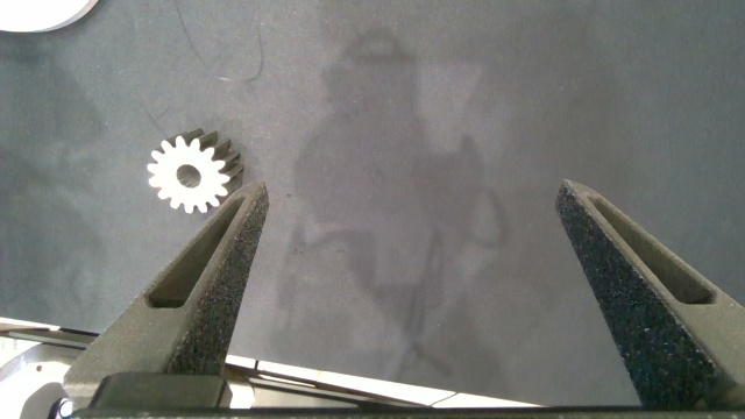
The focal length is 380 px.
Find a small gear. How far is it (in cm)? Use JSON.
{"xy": [194, 169], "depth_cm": 24.6}
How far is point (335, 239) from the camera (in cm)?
28.8
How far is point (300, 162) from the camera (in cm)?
26.5
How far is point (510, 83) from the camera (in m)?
0.249
